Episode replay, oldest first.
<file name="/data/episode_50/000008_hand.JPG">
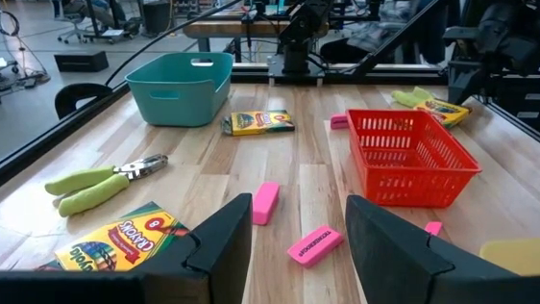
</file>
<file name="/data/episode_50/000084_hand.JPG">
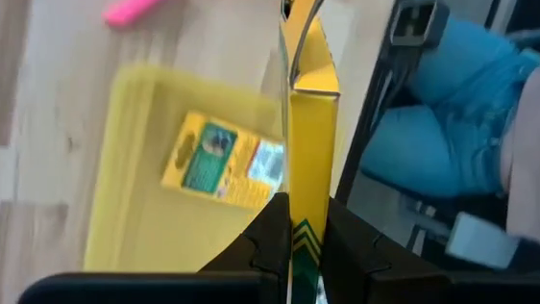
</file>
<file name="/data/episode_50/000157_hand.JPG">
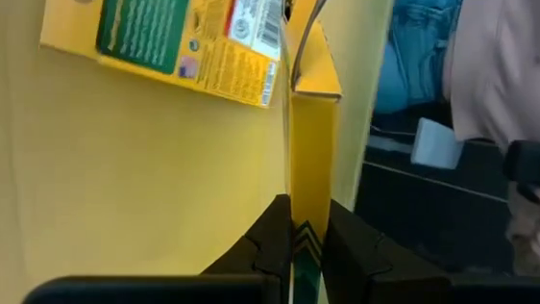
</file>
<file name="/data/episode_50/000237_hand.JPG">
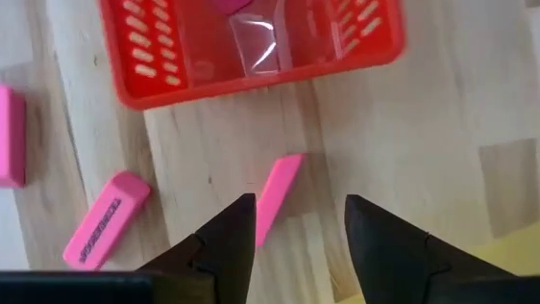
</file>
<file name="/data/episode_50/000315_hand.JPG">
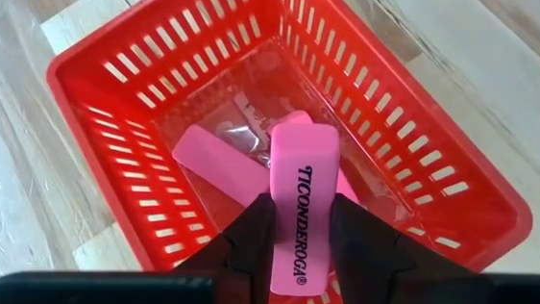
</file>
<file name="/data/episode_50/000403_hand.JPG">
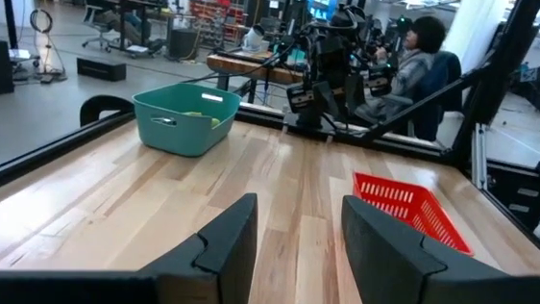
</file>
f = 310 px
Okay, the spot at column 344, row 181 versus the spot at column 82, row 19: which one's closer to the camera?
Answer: The spot at column 344, row 181.
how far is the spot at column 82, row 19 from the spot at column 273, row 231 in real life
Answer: 457.3 cm.
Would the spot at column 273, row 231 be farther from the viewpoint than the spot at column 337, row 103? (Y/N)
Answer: N.
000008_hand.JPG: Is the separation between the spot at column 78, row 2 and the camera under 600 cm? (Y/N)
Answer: Y.
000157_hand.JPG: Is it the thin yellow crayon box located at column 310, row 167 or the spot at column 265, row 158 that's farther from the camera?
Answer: The spot at column 265, row 158.
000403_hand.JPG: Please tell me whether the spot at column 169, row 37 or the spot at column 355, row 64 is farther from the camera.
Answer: The spot at column 169, row 37.
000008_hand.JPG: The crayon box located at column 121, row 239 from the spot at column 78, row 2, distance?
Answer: 480.3 cm.
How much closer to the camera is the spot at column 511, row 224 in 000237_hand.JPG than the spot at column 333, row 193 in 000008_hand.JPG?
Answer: 21.0 cm.
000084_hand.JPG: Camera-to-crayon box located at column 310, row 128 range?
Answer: 7.1 cm.
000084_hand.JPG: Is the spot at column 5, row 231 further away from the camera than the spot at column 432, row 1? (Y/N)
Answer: N.
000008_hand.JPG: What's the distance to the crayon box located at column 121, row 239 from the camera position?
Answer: 28.9 cm.
